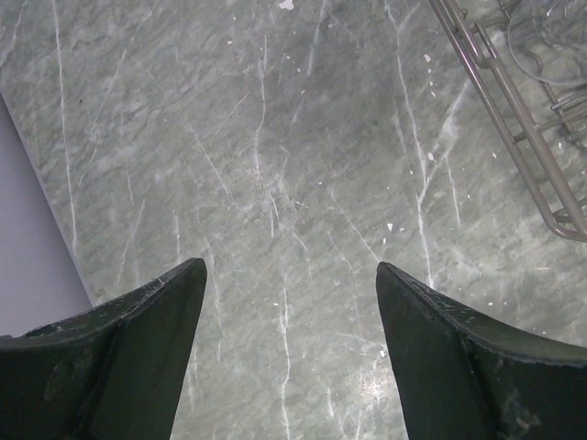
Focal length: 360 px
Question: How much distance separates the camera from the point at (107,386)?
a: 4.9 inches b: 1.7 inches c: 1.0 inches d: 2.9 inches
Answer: d: 2.9 inches

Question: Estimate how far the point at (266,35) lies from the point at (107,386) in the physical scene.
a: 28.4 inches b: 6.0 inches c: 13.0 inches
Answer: c: 13.0 inches

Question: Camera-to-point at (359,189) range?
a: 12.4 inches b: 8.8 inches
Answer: a: 12.4 inches

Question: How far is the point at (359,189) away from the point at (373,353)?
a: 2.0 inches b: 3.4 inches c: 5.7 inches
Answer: c: 5.7 inches

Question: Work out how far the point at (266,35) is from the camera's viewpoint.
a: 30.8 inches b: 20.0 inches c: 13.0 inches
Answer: c: 13.0 inches

